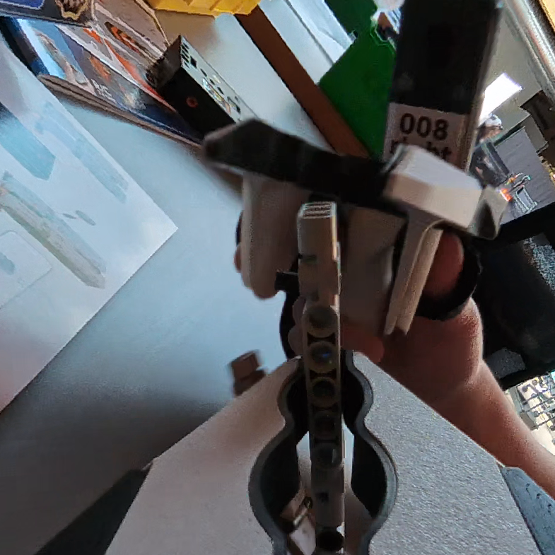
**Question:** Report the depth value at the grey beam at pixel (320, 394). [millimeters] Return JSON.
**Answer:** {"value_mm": 119}

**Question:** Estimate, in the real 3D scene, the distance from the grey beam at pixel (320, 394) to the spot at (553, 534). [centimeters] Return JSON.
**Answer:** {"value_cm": 6}

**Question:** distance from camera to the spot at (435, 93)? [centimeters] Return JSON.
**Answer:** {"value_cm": 29}

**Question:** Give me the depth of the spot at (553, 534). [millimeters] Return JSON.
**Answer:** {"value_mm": 73}

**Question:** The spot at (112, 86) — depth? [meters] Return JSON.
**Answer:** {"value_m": 0.38}

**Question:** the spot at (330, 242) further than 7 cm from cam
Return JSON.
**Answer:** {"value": true}

